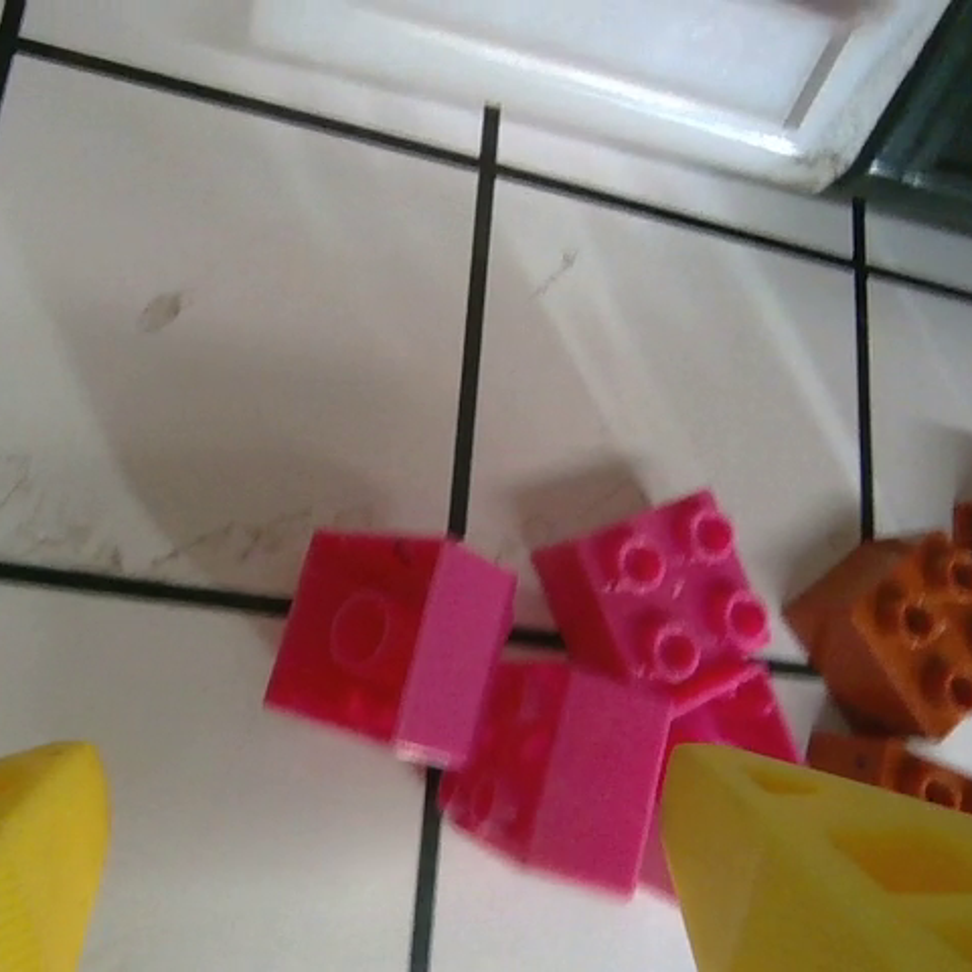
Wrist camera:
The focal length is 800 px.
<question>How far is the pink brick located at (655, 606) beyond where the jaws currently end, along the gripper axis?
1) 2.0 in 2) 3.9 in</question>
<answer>1</answer>
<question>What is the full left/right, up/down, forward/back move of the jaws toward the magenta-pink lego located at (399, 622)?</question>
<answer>right: 0.1 in, then up: 0.0 in, then forward: 1.2 in</answer>
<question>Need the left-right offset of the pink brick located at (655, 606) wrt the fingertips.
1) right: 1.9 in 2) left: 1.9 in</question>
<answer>1</answer>
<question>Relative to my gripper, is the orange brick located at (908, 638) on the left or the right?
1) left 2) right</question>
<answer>2</answer>
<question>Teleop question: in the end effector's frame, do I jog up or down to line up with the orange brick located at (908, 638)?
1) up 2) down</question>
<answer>2</answer>
